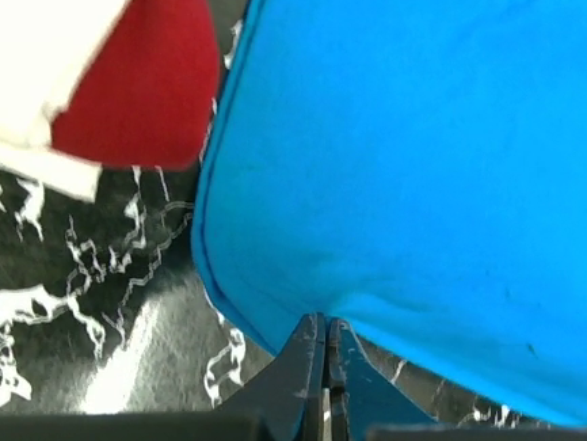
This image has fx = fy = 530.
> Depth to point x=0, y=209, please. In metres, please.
around 0.202 m
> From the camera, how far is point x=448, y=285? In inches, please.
around 12.1 in
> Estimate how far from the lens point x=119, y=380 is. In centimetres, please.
around 22.1 cm
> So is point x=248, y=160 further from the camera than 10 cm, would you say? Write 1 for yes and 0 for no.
1
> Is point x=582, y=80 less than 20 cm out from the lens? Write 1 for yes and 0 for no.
0
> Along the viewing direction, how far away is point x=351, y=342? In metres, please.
around 0.118 m
